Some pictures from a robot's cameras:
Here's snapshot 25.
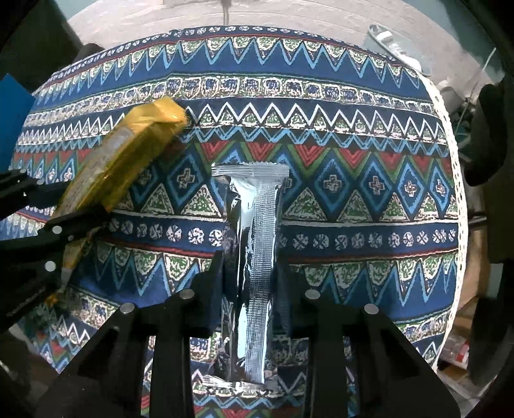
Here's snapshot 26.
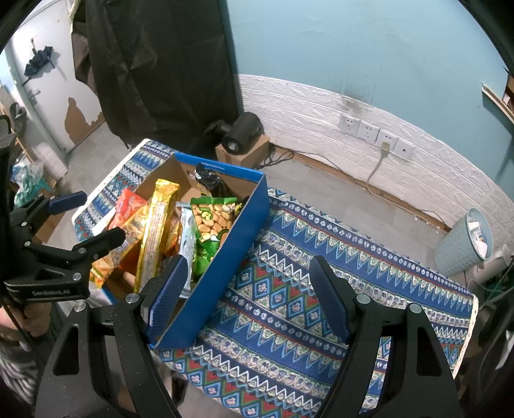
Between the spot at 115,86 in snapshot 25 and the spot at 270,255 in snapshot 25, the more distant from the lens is the spot at 115,86 in snapshot 25.
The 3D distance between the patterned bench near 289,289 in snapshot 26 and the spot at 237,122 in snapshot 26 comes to 801 millimeters.
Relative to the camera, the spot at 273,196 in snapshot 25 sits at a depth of 108 millimeters.
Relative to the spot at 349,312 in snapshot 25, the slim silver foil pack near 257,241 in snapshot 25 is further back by 37 millimeters.
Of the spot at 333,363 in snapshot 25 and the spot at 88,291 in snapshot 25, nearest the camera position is the spot at 333,363 in snapshot 25.
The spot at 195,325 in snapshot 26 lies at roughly 248 millimeters from the camera.
